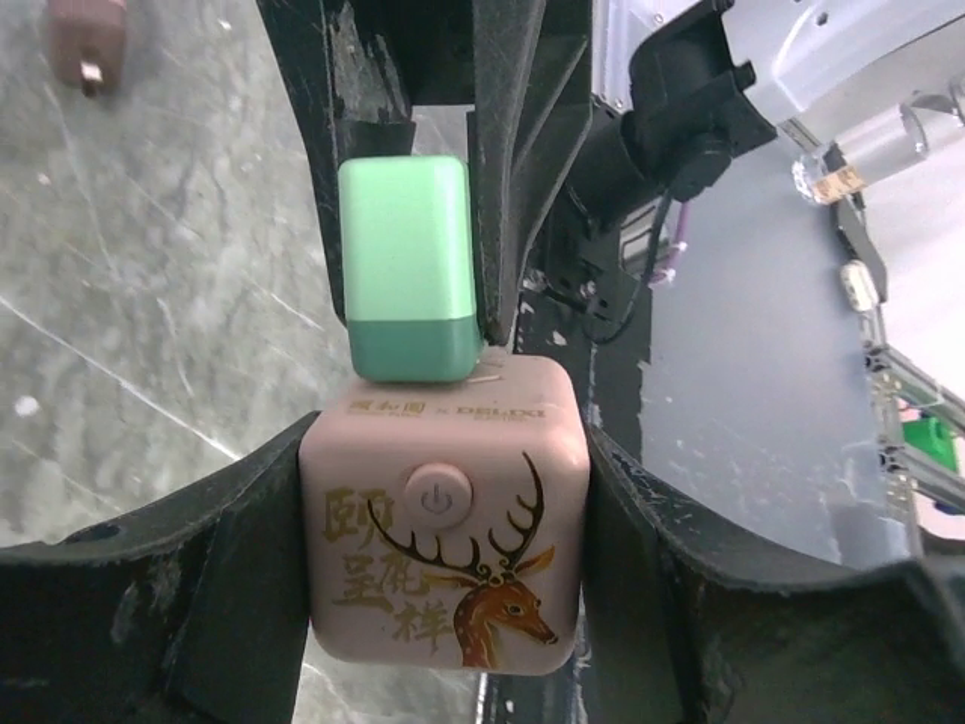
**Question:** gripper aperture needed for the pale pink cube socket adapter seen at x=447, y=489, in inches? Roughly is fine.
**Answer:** 2

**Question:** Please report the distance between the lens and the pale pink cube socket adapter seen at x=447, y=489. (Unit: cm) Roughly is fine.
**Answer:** 11

